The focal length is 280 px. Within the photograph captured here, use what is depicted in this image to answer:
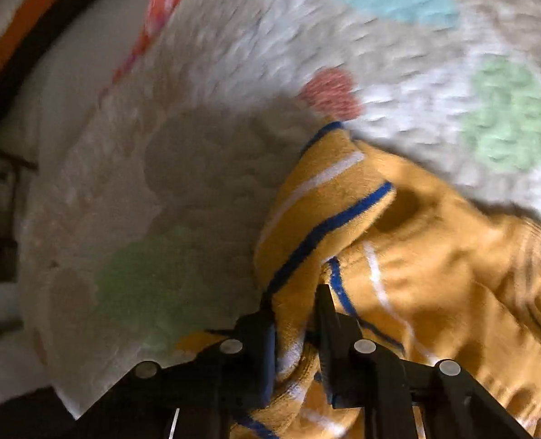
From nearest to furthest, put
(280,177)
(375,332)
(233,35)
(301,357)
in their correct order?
(301,357) < (375,332) < (280,177) < (233,35)

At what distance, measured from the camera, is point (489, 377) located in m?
0.120

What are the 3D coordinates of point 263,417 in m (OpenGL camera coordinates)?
(-0.005, -0.086, -0.099)

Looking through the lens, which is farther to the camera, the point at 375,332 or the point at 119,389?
the point at 375,332

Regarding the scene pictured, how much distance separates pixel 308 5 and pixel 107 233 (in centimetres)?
22.4

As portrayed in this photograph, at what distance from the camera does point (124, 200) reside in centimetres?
18.0

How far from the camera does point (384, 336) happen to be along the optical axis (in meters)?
0.140

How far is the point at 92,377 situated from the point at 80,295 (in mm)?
63

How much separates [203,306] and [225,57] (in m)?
0.176

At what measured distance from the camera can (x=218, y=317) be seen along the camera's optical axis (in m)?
0.151

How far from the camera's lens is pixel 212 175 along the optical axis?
172 millimetres

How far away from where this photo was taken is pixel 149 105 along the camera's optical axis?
19.7cm

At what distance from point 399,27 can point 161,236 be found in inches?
8.45

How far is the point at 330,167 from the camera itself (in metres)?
0.119

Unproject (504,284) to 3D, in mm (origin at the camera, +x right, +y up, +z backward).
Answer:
(168, -48, -145)

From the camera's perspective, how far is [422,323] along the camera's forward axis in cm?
14.6

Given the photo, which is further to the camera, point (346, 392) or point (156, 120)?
point (156, 120)

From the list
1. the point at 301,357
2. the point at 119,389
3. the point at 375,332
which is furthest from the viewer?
the point at 375,332

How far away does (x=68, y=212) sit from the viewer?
0.190m

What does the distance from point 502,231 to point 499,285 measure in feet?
0.133

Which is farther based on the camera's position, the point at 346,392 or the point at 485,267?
the point at 485,267

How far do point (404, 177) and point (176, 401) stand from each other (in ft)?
0.517

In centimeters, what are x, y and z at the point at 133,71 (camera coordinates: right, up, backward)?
(-13.3, 13.9, -21.4)
